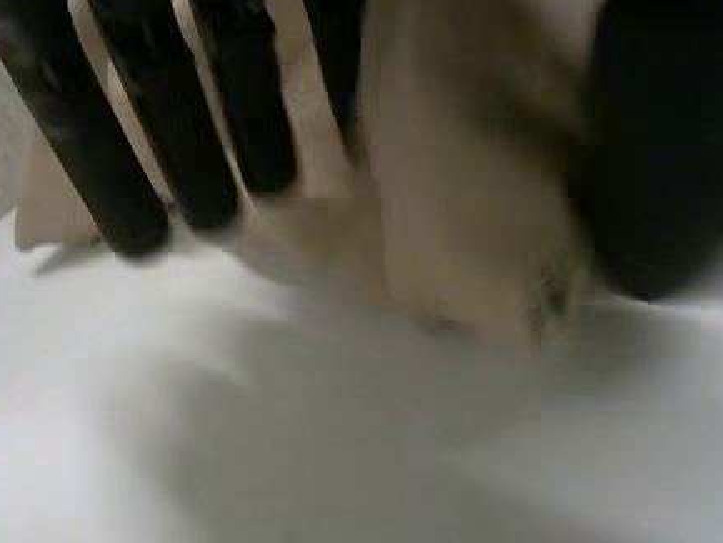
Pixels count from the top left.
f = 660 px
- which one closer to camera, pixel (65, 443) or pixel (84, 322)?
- pixel (65, 443)
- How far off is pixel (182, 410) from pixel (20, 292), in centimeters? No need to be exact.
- 19cm
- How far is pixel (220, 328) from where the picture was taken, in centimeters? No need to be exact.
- 20cm
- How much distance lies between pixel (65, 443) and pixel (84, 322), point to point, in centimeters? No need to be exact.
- 8cm
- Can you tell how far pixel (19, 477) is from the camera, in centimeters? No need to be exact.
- 18cm
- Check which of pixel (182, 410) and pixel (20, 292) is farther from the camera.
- pixel (20, 292)
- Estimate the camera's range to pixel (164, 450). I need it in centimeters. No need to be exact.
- 16cm
